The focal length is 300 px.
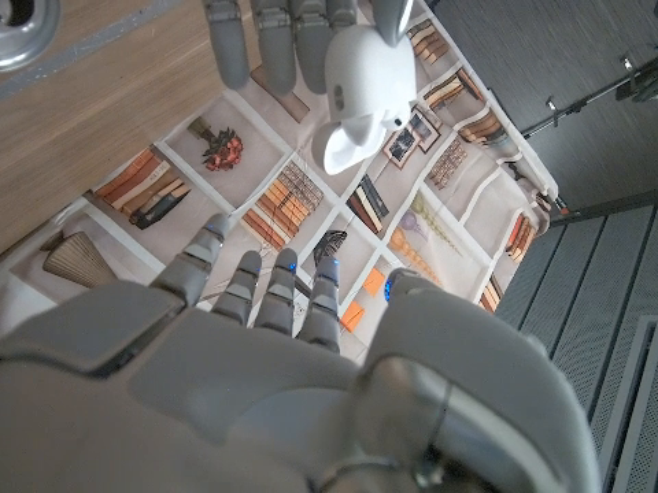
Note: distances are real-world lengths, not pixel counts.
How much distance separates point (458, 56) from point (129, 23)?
33.88 inches

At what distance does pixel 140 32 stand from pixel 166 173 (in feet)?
0.845

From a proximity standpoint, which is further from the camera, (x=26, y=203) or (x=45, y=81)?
(x=26, y=203)

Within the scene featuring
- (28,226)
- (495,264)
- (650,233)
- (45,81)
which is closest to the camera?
(45,81)

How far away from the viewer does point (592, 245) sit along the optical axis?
1734 mm

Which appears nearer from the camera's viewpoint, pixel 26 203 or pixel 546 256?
pixel 26 203

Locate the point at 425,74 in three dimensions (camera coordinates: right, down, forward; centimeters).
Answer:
(25.9, -43.4, 87.8)

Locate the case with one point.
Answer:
(358, 76)

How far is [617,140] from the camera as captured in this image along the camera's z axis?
1.602 m

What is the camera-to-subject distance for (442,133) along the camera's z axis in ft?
2.853

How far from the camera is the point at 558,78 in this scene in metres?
1.575

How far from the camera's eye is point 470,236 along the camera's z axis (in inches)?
34.27

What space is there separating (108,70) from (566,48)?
1842 mm

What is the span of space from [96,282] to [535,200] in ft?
3.753

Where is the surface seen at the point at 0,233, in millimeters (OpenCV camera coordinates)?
(-472, -17, 395)

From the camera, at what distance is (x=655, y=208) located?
1.647 meters

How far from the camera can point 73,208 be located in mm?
482

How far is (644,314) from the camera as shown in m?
1.336
